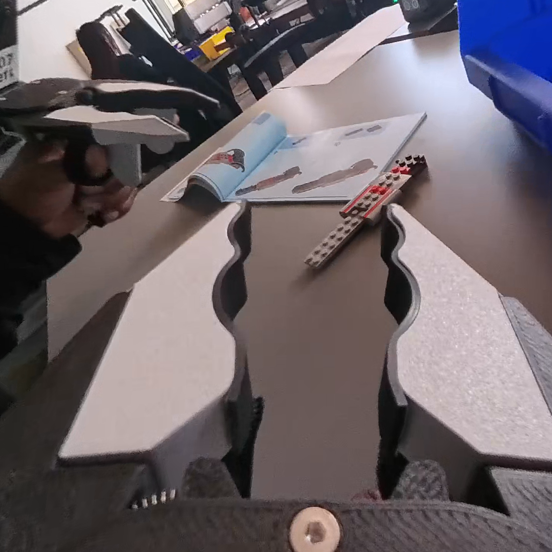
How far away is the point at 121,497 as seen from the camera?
0.062 m

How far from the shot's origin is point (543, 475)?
6.0 cm

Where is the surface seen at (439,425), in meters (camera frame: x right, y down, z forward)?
(0.027, 0.023, 0.067)

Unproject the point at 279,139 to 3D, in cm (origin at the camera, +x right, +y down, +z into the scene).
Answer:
(0.8, -16.8, 50.0)

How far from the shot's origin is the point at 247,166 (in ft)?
1.562

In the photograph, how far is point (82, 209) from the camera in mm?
384

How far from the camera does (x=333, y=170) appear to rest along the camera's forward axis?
38.1cm

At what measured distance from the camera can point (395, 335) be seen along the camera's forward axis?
0.286ft

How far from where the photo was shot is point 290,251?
32.8cm

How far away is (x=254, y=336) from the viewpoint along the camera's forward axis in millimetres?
277

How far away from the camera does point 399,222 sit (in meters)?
0.118
